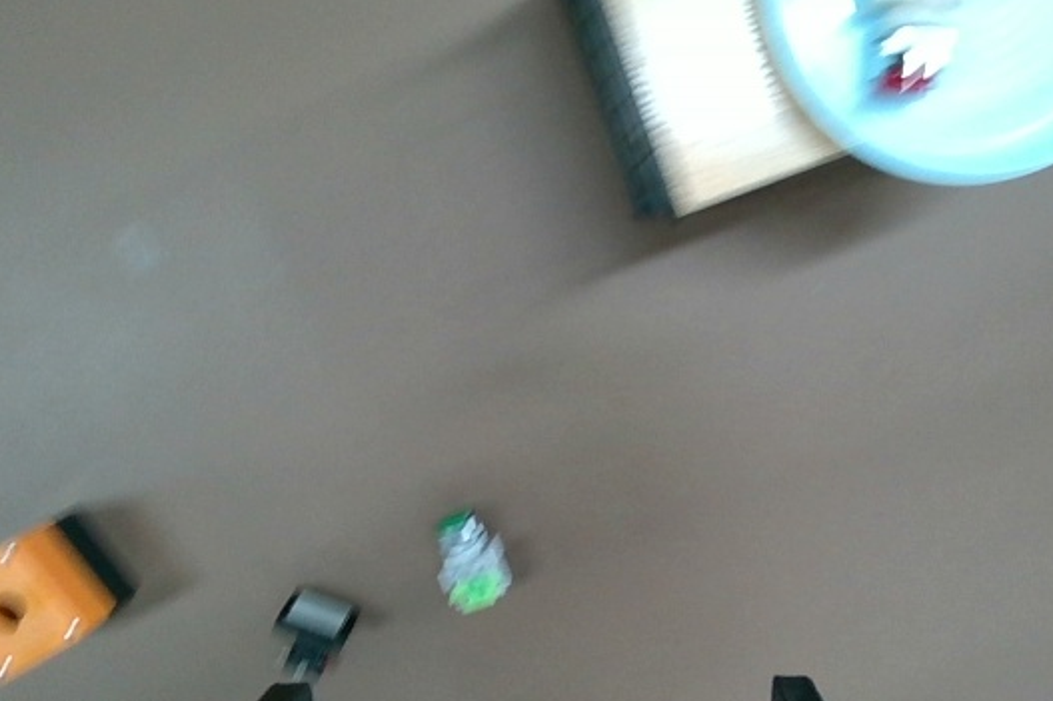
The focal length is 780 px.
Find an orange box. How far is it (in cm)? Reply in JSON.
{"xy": [46, 586], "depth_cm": 50.5}
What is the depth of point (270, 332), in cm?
52.8
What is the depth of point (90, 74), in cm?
48.8
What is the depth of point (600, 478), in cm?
55.2
